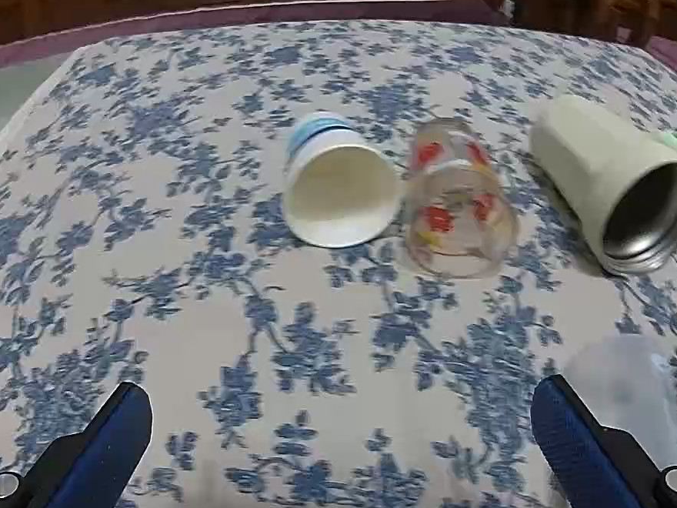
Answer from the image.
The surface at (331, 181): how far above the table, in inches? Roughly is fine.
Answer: 2 inches
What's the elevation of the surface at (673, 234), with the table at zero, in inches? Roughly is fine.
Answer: 1 inch
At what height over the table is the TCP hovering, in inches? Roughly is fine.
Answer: 4 inches
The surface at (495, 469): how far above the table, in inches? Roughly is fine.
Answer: 0 inches
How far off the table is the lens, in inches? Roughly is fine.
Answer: 8 inches
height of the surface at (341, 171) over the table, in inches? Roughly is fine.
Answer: 2 inches
